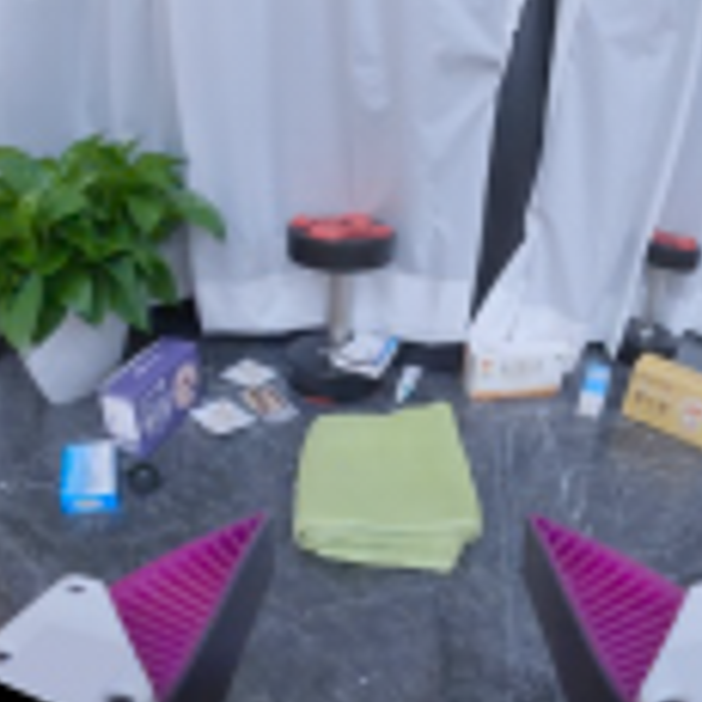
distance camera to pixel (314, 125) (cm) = 73
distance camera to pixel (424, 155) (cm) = 72
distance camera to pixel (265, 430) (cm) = 76
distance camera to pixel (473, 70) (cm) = 66
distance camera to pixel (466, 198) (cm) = 78
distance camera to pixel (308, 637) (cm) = 45
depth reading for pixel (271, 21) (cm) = 63
